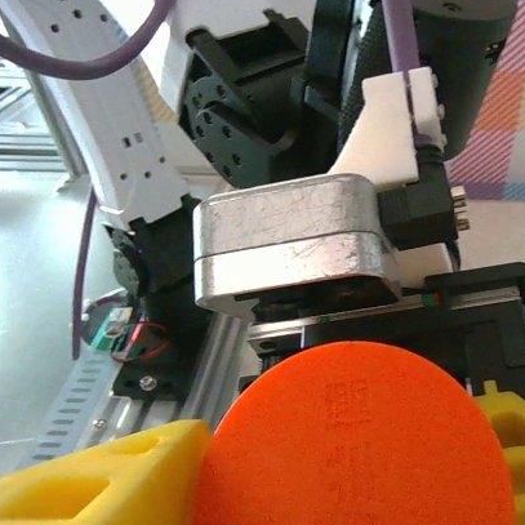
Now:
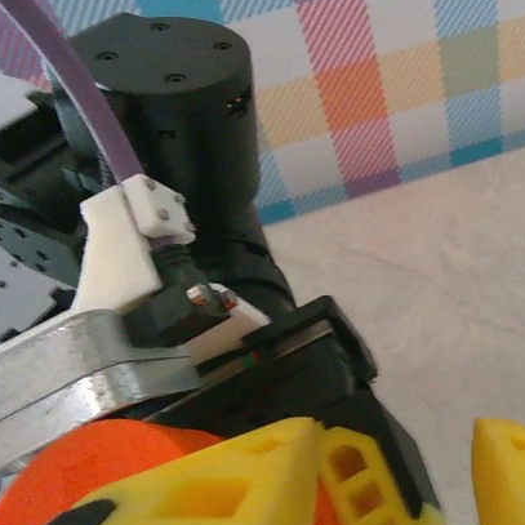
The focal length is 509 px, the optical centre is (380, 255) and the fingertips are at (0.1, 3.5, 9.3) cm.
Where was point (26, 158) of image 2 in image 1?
[252, 67]
